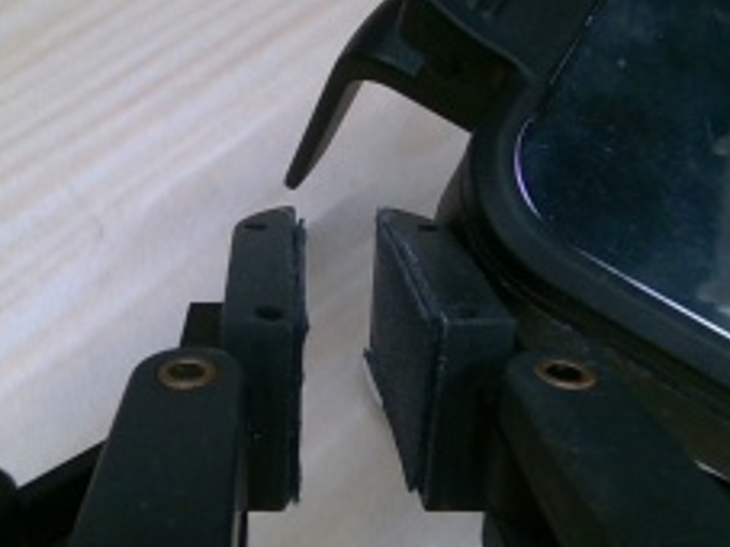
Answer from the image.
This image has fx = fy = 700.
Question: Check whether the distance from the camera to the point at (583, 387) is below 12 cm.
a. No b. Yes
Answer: b. Yes

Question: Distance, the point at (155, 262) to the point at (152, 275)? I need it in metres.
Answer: 0.003 m

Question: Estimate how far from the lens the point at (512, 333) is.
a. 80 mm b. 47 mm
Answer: a. 80 mm

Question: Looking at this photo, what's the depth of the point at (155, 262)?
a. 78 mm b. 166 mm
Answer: b. 166 mm

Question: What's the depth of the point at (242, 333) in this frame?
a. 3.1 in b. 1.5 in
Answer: a. 3.1 in

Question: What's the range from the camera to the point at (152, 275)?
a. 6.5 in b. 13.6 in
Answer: a. 6.5 in

